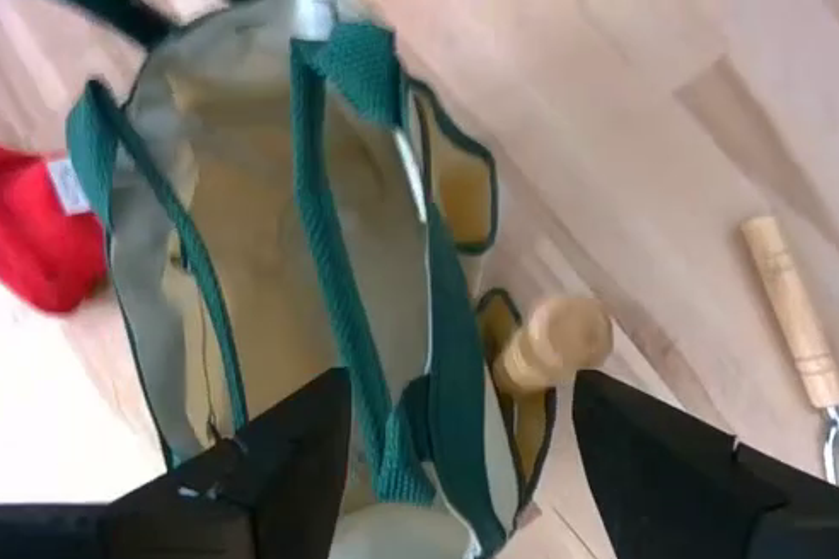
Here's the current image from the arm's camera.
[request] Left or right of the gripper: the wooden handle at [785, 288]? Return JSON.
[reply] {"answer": "right"}
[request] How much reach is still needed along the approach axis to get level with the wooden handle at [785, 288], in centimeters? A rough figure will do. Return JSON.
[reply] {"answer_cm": 15}
